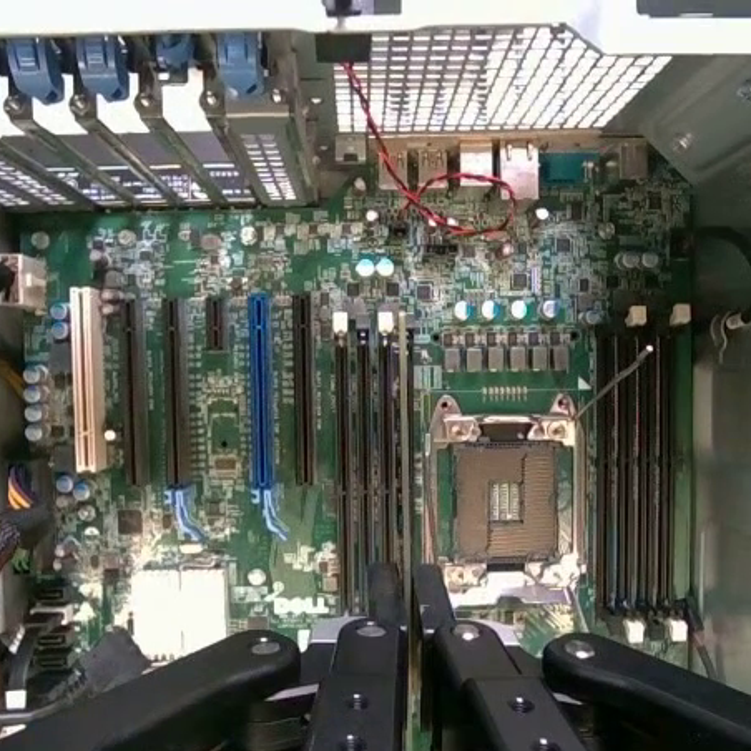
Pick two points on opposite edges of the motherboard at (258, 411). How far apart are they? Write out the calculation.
Actual size: about 32.0 cm
Endpoints: (25, 413), (688, 408)
Size in pixels = sqrt((688 - 25)^2 + (413 - 408)^2) = 663 px
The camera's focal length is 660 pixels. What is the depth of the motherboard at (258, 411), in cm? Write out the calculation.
Depth = focal length * actual size / size in pixels = 660 * 32.0 / 663 = 31.9 cm
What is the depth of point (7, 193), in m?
0.282
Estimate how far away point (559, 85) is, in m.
0.229
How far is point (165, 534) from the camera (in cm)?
32.1
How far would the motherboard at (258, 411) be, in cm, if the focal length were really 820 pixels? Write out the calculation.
Depth = focal length * actual size / size in pixels = 820 * 32.0 / 663 = 39.6 cm
